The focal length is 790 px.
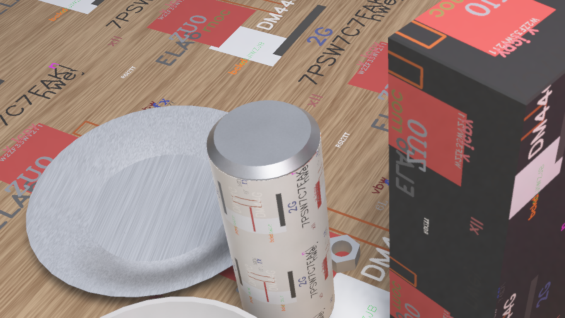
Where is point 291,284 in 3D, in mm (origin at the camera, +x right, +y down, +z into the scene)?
(5, 63, 397)

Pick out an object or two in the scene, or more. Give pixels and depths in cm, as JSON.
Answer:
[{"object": "can", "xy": [274, 209], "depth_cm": 35.7}, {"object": "nut", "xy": [345, 247], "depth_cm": 47.3}, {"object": "plate", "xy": [132, 206], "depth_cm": 51.6}]

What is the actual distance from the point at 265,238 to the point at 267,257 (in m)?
0.015

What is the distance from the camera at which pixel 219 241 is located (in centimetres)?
47.9

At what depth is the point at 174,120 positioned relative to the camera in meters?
0.558

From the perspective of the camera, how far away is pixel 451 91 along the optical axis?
0.277 m

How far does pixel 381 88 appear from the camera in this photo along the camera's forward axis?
58.3 cm

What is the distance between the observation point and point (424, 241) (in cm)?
34.3

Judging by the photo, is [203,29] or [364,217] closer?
[364,217]

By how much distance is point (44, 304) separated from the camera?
47.0cm

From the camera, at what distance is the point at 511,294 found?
1.104 feet

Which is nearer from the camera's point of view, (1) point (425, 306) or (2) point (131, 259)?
(1) point (425, 306)

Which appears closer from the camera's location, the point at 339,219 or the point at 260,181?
the point at 260,181

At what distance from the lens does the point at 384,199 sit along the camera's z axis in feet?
1.653

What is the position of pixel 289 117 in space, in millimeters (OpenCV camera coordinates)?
(3, -19, 365)

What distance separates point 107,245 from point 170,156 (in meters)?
0.084

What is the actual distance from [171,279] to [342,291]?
0.099 metres

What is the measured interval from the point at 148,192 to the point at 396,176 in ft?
0.776
